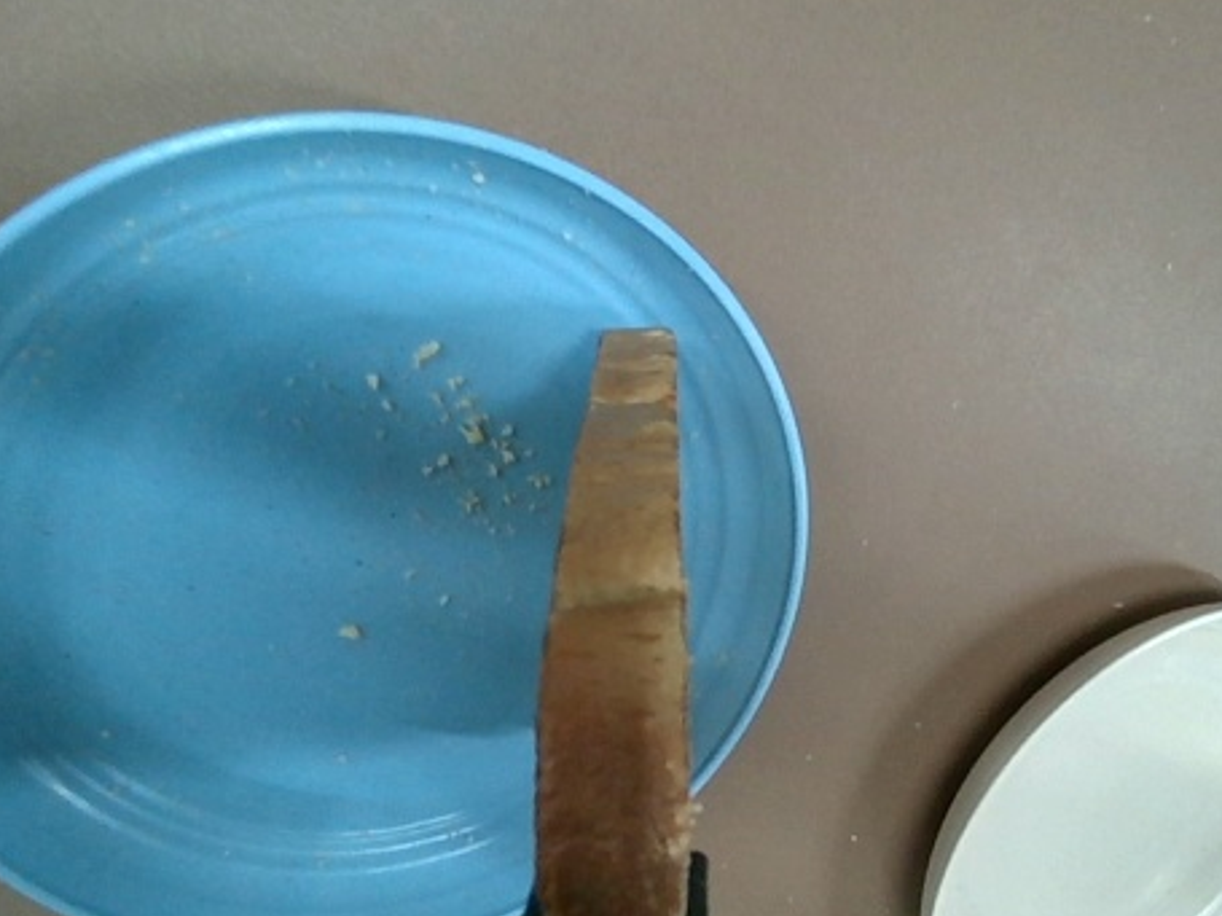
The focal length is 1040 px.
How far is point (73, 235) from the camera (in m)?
0.185
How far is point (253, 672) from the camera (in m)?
0.241
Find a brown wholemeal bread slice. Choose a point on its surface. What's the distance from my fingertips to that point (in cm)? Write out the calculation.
Where the fingertips would meet: at (620, 912), depth: about 16.4 cm
Brown wholemeal bread slice: at (613, 680), depth: about 12.3 cm
Ahead = object depth - fingertip depth = 12.3 - 16.4 = -4.1 cm
Right of the fingertips: about 0.2 cm
Down from the fingertips: about -4.3 cm
Total distance = sqrt(ahead^2 + right^2 + down^2) = sqrt((-4.1)^2 + 0.2^2 + (-4.3)^2) = 5.9 cm
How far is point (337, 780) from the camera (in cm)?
25.9
